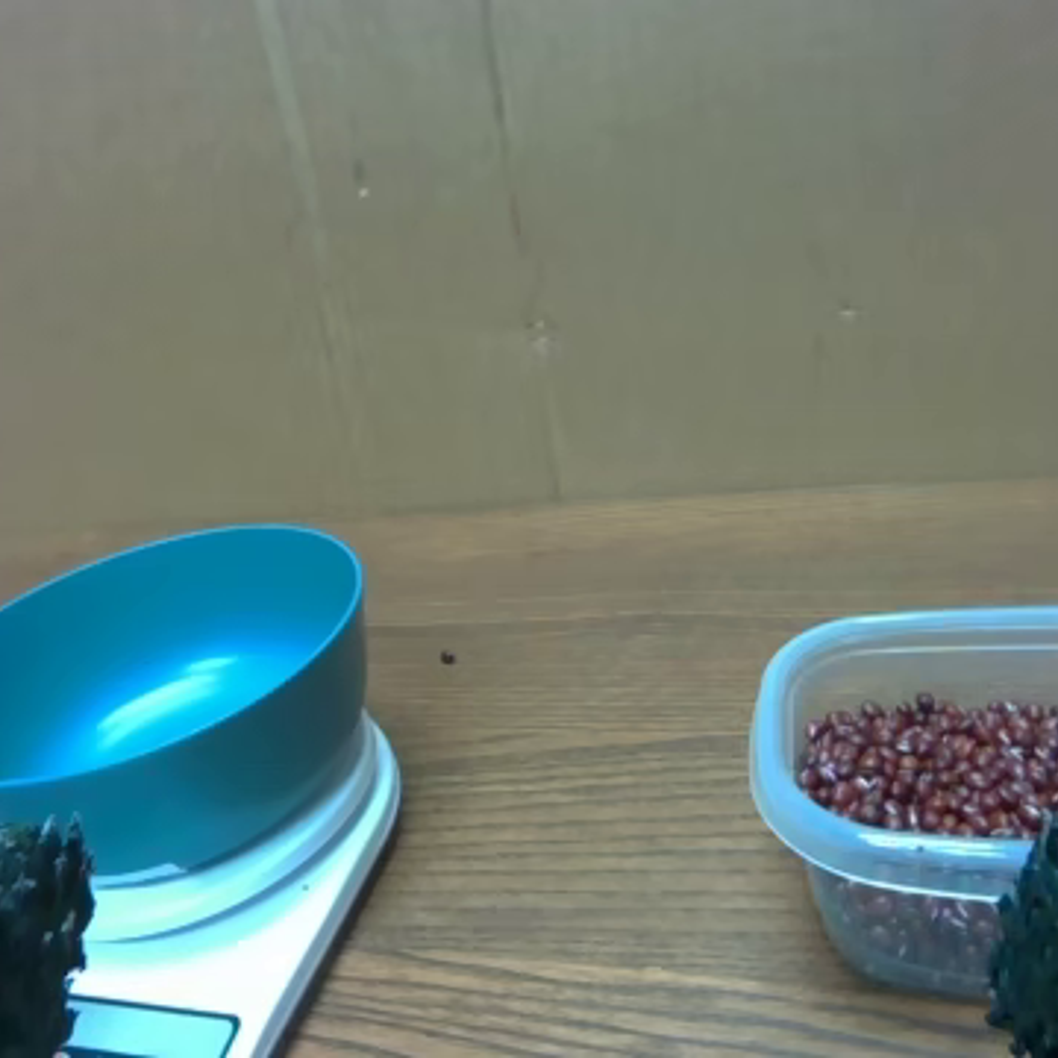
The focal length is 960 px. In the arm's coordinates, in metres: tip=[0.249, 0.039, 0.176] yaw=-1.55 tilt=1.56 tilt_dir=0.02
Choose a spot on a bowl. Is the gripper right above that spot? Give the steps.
Bowl: at (139, 703)
Going straight down, the gripper lands: below the picture
Error right in the picture ≈ -0.205 m
Error up in the picture ≈ 0.263 m
Picture right, in the arm's axes = (cos(yaw), sin(yaw)) = (cos(-1.55), sin(-1.55)) = (0.021, -1.000)
Picture up, in the arm's axes = (-sin(yaw), cos(yaw)) = (1.000, 0.021)
Move = error right × picture right + error up × picture up = -0.205 × (0.021, -1.000) + 0.263 × (1.000, 0.021) = (0.259, 0.211) m
Goal = tip + move = (0.249, 0.039) + (0.259, 0.211) = (0.508, 0.250) m
Length of the move = √(0.259² + 0.211²) = 0.334 m
Lined up (within 0.02 m)? 0.334 ≥ 0.02, so no
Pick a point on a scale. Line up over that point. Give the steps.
Scale: at (210, 938)
Going straight down, the gripper lands: below the picture
Error right in the picture ≈ -0.142 m
Error up in the picture ≈ 0.153 m
Picture right, in the arm's axes = (cos(yaw), sin(yaw)) = (cos(-1.55), sin(-1.55)) = (0.021, -1.000)
Picture up, in the arm's axes = (-sin(yaw), cos(yaw)) = (1.000, 0.021)
Move = error right × picture right + error up × picture up = -0.142 × (0.021, -1.000) + 0.153 × (1.000, 0.021) = (0.150, 0.145) m
Goal = tip + move = (0.249, 0.039) + (0.150, 0.145) = (0.399, 0.184) m
Length of the move = √(0.150² + 0.145²) = 0.209 m
Lined up to begin with (within 0.02 m)? 0.209 ≥ 0.02, so no
